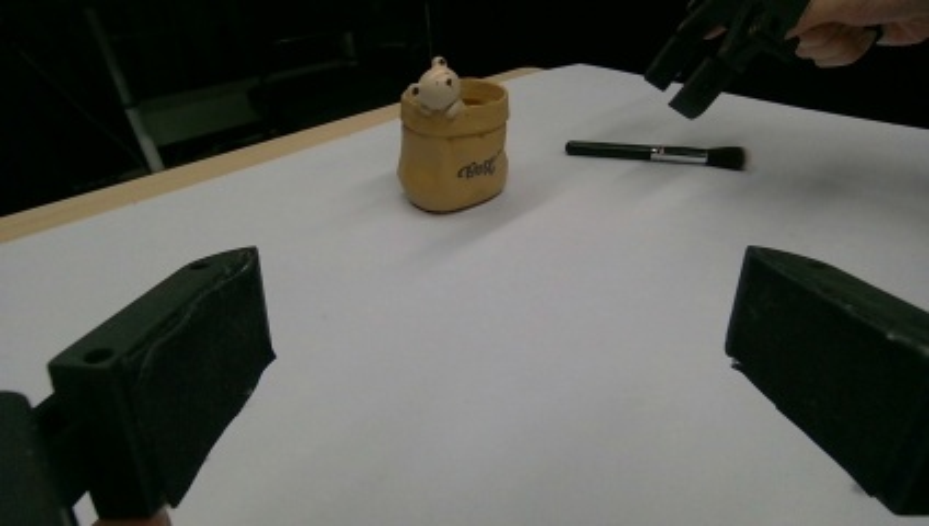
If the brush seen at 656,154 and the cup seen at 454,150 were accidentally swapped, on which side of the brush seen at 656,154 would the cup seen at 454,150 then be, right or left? right
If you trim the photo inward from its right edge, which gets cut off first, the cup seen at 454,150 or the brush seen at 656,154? the brush
